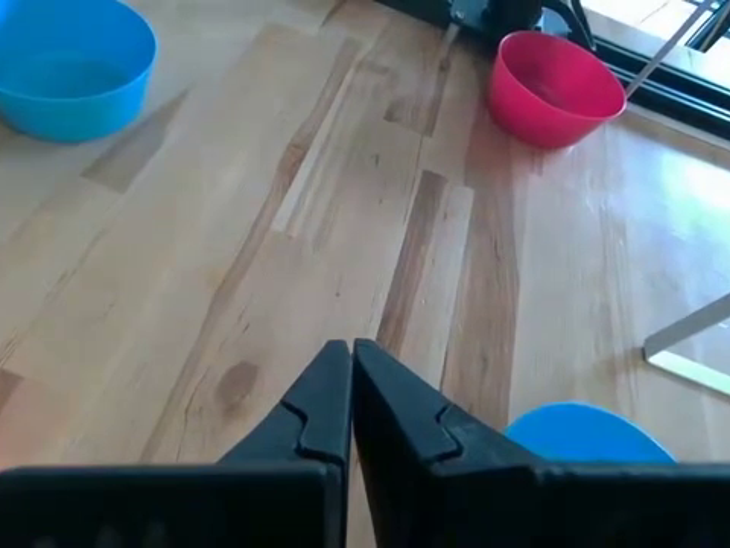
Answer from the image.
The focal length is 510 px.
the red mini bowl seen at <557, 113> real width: 10.9 centimeters.
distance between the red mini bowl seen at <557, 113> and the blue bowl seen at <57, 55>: 38.9 centimeters.
